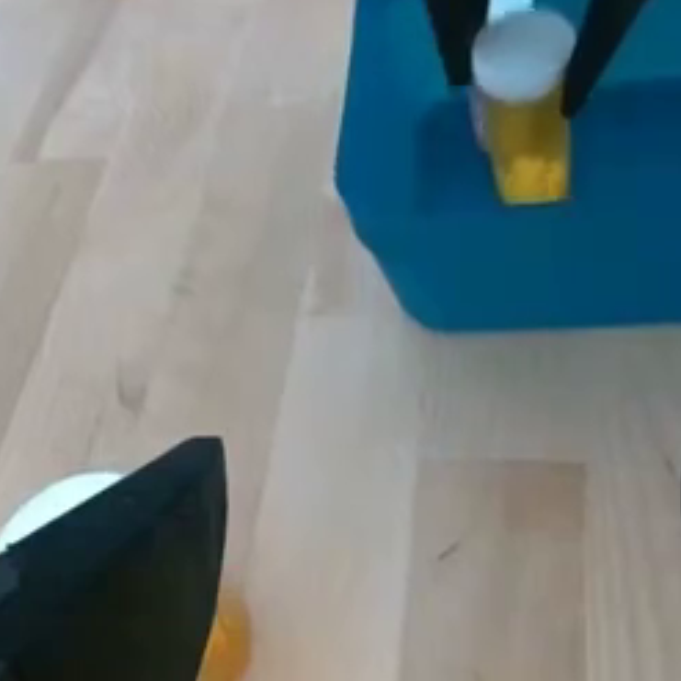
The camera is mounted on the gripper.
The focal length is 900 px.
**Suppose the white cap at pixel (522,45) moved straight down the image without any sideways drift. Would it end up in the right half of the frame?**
Yes.

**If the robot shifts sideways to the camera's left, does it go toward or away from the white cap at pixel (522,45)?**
Away from.

